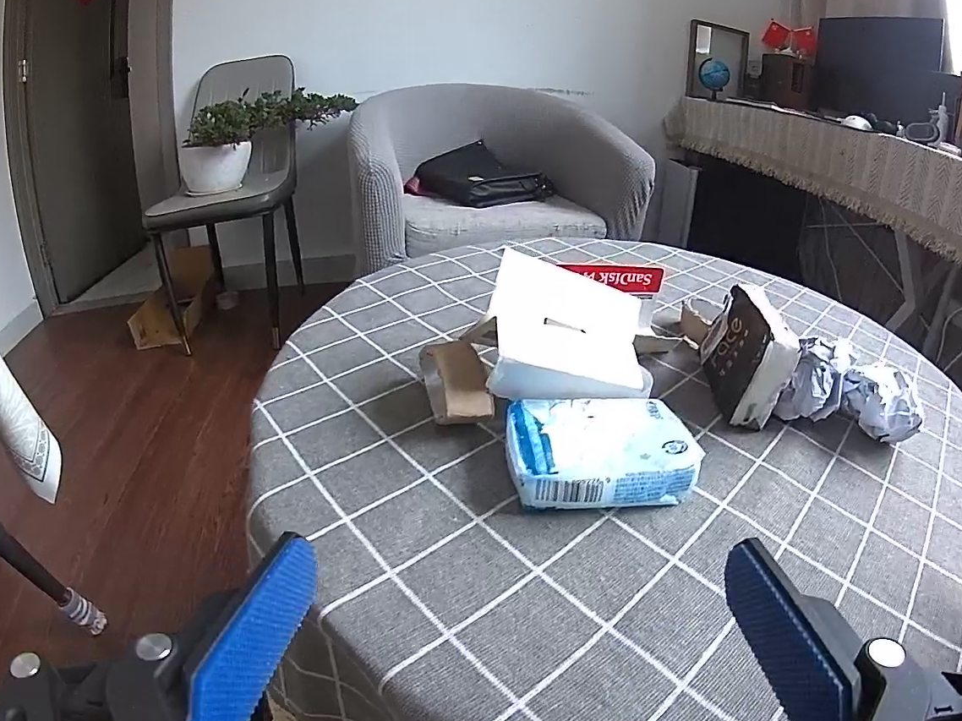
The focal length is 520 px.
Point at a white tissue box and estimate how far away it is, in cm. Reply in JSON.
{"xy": [571, 341], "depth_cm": 23.8}
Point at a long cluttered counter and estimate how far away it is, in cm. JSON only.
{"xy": [944, 198], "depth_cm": 64.4}
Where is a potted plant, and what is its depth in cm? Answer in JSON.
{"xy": [225, 147], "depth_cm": 111.6}
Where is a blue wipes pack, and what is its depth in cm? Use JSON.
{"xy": [601, 454], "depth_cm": 20.3}
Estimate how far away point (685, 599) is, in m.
0.166
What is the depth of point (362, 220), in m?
1.024
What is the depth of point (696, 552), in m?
0.185
